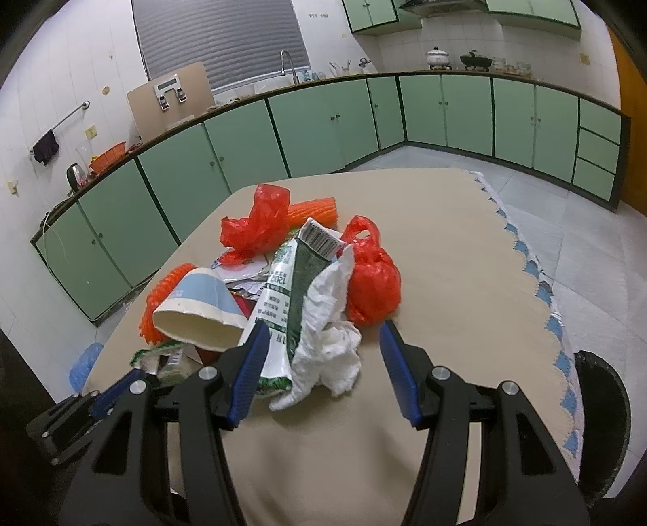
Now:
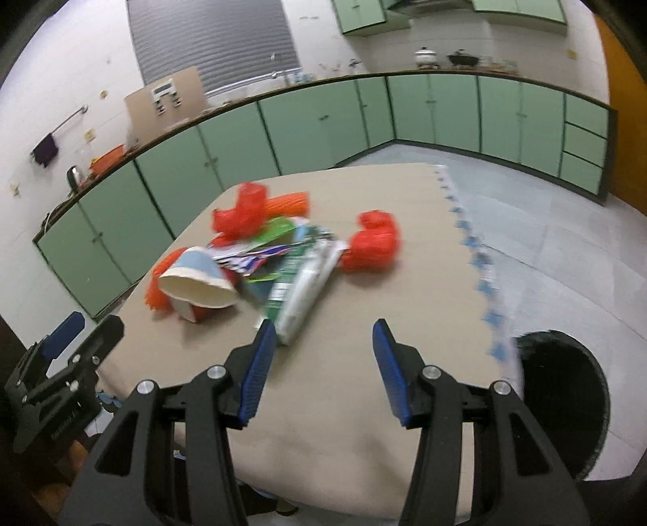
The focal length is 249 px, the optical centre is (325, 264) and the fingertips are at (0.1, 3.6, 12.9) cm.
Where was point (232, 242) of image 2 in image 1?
[245, 260]
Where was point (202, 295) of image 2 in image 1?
[211, 335]
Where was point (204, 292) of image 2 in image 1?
[212, 332]
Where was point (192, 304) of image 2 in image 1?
[197, 347]
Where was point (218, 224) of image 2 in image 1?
[228, 236]
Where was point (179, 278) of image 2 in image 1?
[181, 315]
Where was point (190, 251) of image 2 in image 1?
[193, 274]
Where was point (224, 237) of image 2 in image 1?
[235, 254]
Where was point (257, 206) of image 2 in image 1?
[276, 214]
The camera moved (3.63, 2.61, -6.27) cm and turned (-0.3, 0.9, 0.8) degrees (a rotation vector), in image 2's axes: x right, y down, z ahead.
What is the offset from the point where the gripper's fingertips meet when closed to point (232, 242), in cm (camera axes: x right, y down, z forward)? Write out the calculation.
Same point in image 1: (245, 260)
Lens distortion: too large to triangulate
Estimated depth ≈ 33.3 cm
Right of the camera ≈ -13.0 cm
Down from the camera ≈ -3.2 cm
From the fingertips = (right, down, depth) - fingertips = (-13.0, -3.2, 33.3) - (0.1, 3.6, 12.9) = (-13.1, -6.8, 20.4) cm
Is that point where the fingertips would close? no
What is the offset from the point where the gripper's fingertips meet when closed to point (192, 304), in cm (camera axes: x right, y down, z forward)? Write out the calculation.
Same point in image 1: (197, 347)
Lens distortion: too large to triangulate
Estimated depth ≈ 25.3 cm
Right of the camera ≈ -15.2 cm
Down from the camera ≈ 4.6 cm
From the fingertips = (right, down, depth) - fingertips = (-15.2, 4.6, 25.3) - (0.1, 3.6, 12.9) = (-15.3, 1.0, 12.4) cm
Is that point where the fingertips would close? no
